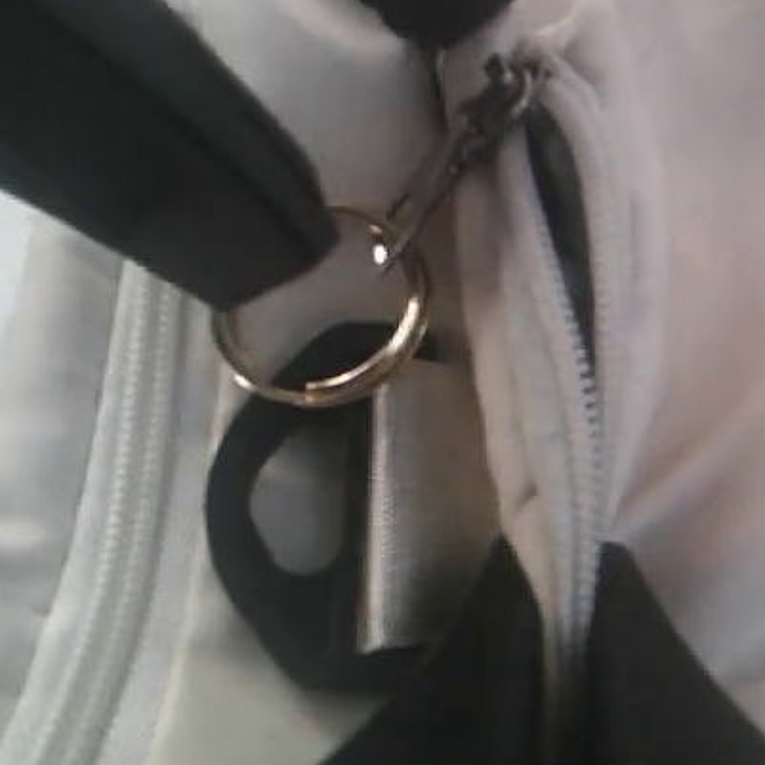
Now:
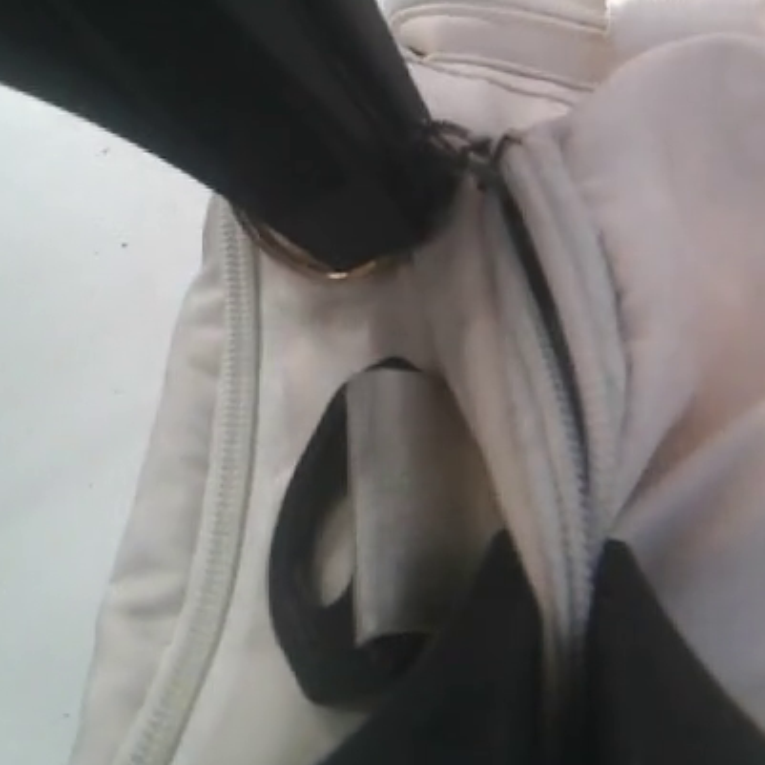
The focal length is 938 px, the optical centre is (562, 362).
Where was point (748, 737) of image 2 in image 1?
on the gripper
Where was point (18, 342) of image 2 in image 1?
out of view
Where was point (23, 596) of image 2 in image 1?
out of view
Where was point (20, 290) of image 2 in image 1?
out of view
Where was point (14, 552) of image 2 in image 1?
out of view
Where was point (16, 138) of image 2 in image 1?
out of view
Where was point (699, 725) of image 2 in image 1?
on the gripper
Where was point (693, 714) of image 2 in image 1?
on the gripper
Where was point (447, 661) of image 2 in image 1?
on the gripper
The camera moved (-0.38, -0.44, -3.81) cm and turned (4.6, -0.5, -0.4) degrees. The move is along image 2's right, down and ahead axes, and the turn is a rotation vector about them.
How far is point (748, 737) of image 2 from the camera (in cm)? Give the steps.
In image 1: it moves with the camera, so can't triangulate
Depth by eye ≈ 7.6 cm
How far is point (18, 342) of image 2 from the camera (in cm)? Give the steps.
In image 1: out of view, so can't triangulate
Depth by eye ≈ 37.3 cm
